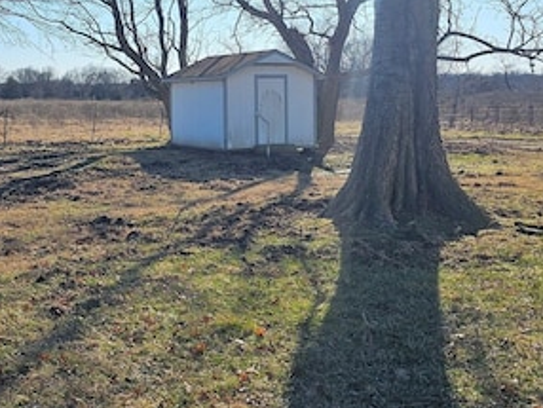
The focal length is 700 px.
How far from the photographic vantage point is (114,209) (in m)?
10.1

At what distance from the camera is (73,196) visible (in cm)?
1159

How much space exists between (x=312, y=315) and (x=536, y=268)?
2.43 metres

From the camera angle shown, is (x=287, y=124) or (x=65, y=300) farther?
(x=287, y=124)

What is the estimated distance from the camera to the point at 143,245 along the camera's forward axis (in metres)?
7.40

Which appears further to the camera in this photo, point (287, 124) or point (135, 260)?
point (287, 124)

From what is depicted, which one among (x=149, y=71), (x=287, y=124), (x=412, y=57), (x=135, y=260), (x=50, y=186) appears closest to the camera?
(x=135, y=260)

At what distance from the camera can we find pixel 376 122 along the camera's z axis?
8.32 metres

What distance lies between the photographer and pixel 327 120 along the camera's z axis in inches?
841

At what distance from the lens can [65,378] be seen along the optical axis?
3.99 metres

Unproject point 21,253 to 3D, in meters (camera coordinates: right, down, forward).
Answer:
(-2.54, 0.49, 7.09)

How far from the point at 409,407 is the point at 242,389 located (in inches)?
33.5

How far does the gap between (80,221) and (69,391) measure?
18.0 ft

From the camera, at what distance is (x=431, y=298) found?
5.58m

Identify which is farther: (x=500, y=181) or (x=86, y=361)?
(x=500, y=181)

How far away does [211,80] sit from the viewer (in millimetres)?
20303

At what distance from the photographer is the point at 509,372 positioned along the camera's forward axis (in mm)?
4155

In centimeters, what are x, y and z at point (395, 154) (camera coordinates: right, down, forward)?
(145, -60, 841)

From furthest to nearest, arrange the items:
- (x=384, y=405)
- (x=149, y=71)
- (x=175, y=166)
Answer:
(x=149, y=71), (x=175, y=166), (x=384, y=405)

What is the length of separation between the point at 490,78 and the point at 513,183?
204 feet

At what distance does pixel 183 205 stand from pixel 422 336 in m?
6.28

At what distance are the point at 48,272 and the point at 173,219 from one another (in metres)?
3.11

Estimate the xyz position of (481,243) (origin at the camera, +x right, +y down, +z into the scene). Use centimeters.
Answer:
(212, 38, 748)
